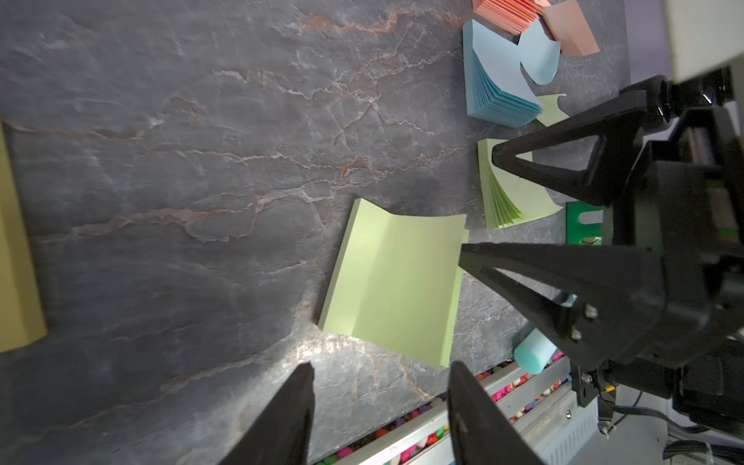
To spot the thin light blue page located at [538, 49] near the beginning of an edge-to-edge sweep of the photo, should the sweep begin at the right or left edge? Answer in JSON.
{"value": "right"}

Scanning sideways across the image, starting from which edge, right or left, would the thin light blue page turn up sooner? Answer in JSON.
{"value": "right"}

